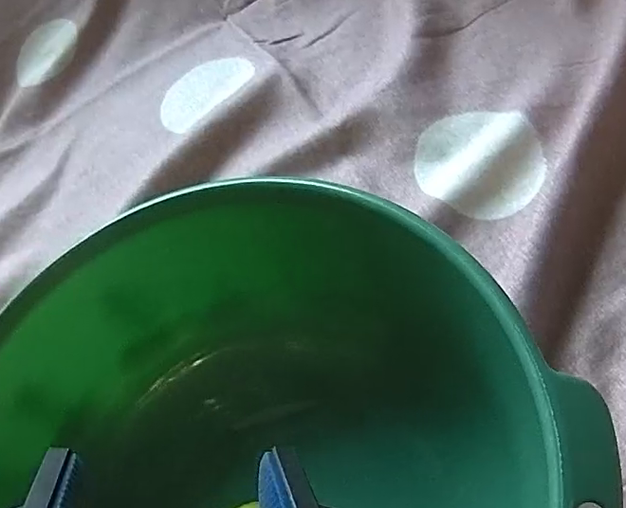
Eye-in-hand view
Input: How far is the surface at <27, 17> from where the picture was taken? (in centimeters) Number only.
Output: 43.0
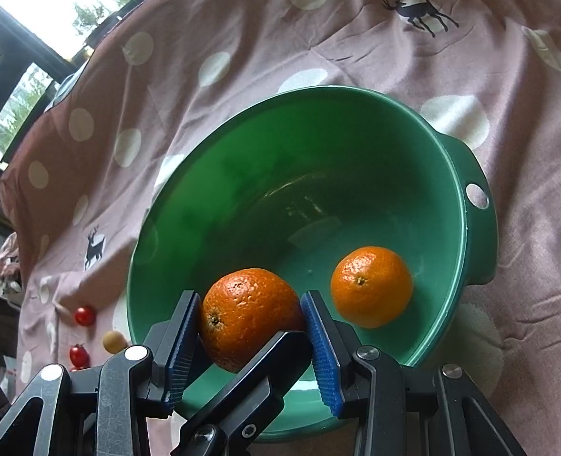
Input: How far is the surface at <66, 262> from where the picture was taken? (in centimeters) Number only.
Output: 43.8
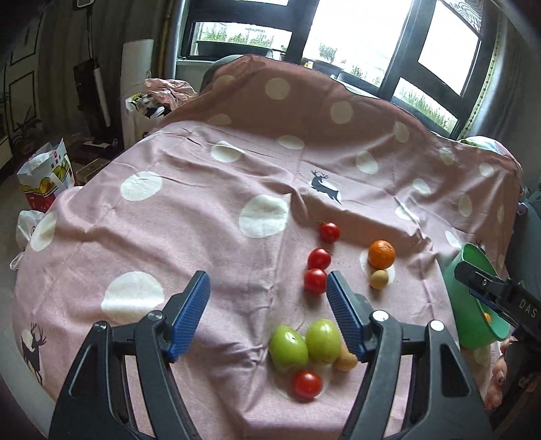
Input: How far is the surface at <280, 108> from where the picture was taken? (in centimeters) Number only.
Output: 49.4
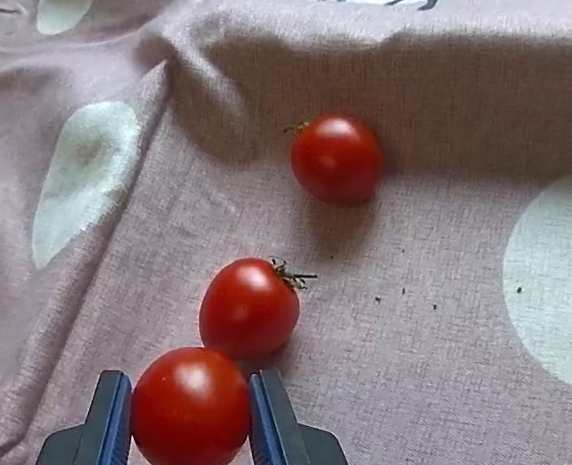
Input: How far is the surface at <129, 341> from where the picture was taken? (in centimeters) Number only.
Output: 16.4
